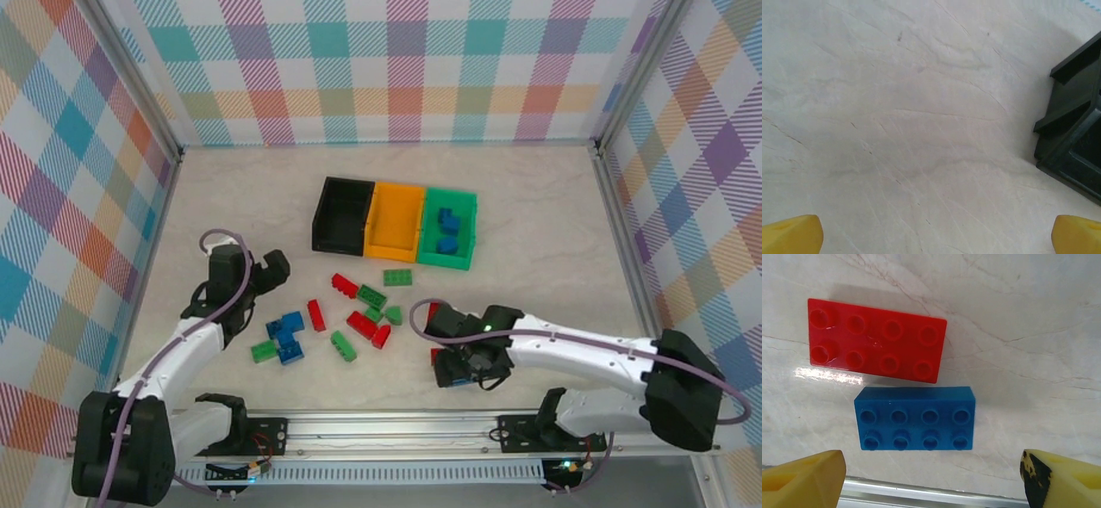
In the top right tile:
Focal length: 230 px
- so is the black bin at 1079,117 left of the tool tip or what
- nope
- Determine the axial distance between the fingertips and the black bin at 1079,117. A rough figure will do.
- 0.11 m
